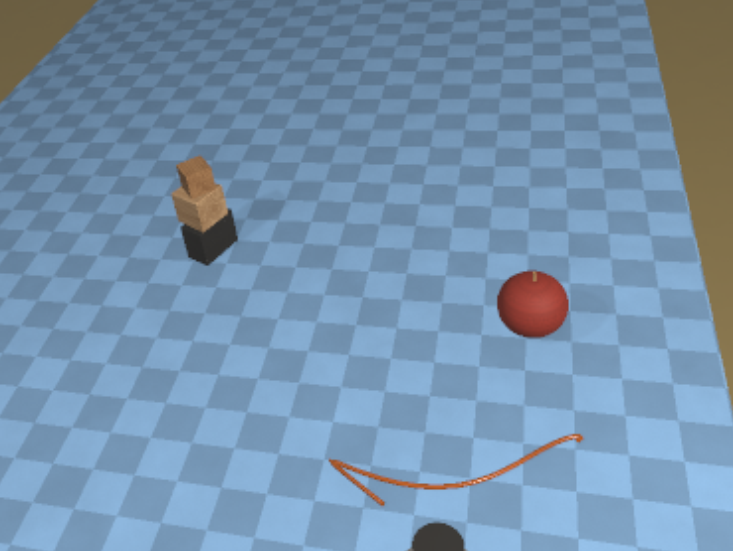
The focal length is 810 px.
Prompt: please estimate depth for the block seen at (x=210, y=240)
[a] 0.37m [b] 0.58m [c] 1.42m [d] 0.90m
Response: d

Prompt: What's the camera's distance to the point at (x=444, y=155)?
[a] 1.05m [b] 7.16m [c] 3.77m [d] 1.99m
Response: a

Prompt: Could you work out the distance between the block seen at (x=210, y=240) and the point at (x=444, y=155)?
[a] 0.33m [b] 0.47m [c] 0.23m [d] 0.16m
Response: a

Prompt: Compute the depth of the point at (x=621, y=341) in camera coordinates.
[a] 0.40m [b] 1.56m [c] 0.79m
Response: c

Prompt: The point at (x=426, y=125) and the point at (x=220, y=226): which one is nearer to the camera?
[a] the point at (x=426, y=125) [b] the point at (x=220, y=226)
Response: b

